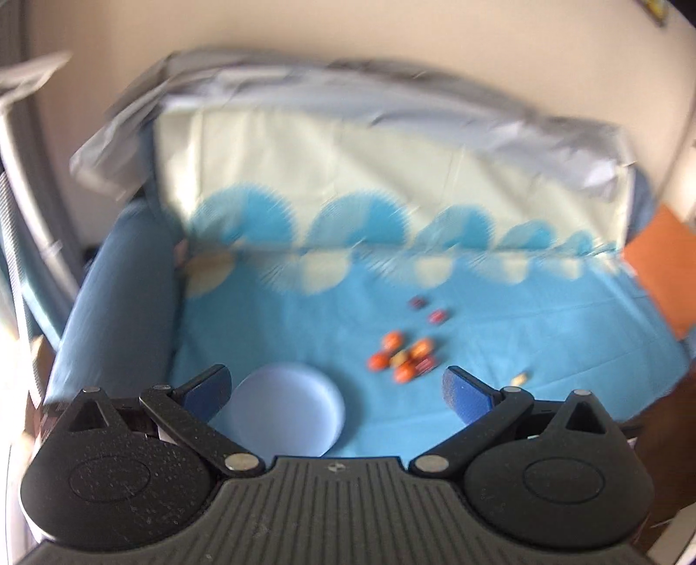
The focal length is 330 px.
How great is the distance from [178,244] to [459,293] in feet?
2.362

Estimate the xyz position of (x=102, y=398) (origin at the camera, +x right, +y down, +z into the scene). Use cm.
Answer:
(-7.4, 3.4, 7.7)

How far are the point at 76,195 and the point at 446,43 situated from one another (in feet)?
3.927

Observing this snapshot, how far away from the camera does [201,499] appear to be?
0.153ft

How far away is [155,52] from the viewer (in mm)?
544

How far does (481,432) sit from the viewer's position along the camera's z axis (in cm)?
7.2

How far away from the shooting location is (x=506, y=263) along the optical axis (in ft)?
3.051

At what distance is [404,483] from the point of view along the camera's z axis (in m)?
0.054

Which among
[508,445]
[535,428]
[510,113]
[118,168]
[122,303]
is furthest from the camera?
[510,113]

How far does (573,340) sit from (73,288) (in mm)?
1458

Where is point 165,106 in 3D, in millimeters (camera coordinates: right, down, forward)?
(-369, -391, 534)

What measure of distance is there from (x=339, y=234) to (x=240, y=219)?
251 mm

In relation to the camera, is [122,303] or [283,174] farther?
[283,174]

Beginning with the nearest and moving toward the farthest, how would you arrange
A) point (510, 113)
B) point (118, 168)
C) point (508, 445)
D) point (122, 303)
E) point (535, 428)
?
1. point (508, 445)
2. point (535, 428)
3. point (122, 303)
4. point (118, 168)
5. point (510, 113)

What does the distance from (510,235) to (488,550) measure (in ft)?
3.458

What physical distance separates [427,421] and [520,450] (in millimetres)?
575

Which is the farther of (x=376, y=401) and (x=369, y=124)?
(x=369, y=124)

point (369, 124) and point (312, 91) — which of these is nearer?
point (312, 91)

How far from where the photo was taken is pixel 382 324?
0.729 m

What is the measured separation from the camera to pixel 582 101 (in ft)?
2.536

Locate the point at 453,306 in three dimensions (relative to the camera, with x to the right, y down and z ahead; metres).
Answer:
(0.292, 0.041, 0.791)

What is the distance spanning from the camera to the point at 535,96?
0.765 meters

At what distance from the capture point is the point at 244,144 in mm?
636
